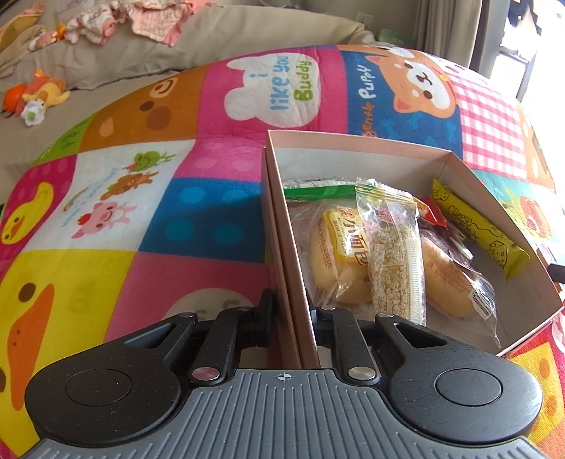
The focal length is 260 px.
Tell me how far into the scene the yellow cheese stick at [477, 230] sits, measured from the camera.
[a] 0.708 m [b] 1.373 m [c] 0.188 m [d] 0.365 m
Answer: c
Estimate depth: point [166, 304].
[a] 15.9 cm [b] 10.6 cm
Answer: a
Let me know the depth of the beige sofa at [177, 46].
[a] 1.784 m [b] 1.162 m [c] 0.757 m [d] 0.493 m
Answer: c
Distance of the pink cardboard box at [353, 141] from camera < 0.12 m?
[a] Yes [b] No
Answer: b
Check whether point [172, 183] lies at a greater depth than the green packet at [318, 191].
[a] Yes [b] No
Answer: a
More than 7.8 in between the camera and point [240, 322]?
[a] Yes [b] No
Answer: b
